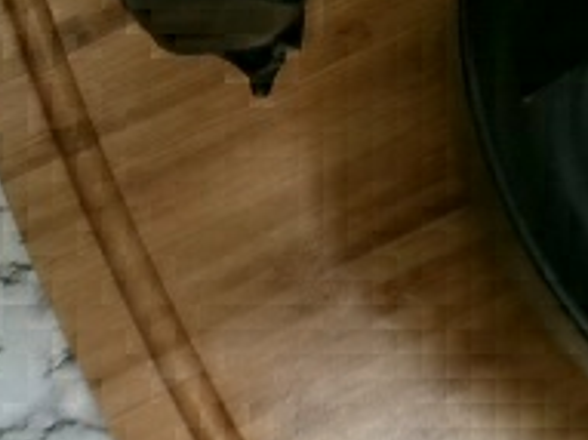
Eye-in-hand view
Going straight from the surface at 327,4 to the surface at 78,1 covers 2.3 inches.
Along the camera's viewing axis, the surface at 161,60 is 8.8 inches out.
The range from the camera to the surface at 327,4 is 9.0 inches.
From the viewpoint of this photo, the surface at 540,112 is 8.9 inches away.
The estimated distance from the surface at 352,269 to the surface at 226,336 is 1.3 inches.
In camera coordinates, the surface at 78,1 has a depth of 8.8 inches.
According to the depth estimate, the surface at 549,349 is 8.6 inches from the camera.
